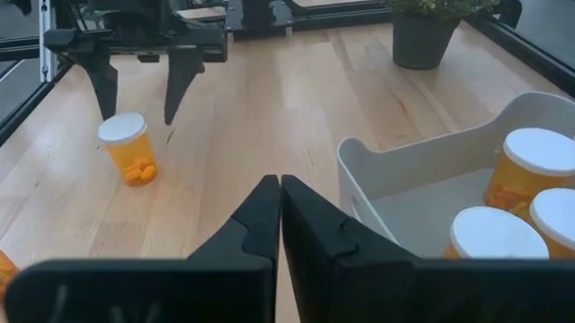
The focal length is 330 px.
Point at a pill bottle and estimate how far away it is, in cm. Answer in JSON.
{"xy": [536, 166], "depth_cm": 23.3}
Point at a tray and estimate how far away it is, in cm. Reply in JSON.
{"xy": [409, 185], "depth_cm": 30.3}
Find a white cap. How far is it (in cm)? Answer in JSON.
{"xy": [491, 235], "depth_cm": 18.9}
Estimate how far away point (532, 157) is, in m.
0.24
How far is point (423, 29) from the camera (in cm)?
41.9
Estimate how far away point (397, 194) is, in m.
0.30
